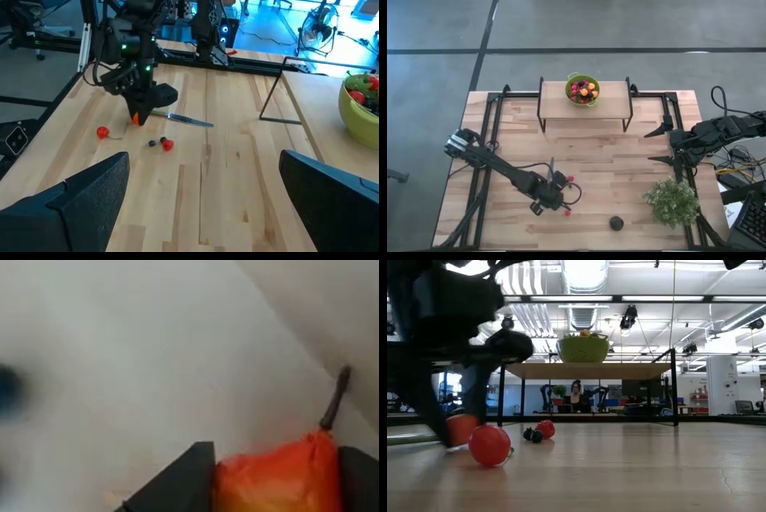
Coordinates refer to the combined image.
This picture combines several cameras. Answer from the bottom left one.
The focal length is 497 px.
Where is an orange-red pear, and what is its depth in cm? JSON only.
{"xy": [282, 510], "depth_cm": 8.7}
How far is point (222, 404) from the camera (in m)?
0.114
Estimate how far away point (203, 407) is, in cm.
11.5
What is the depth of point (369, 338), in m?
0.107
